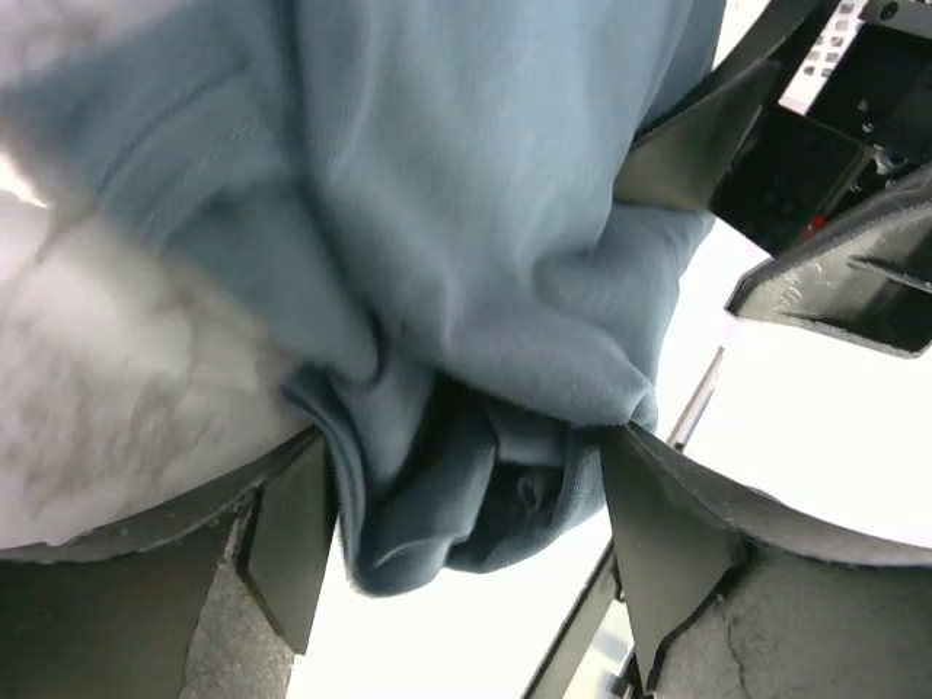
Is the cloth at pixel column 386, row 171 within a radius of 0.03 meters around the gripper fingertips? nope
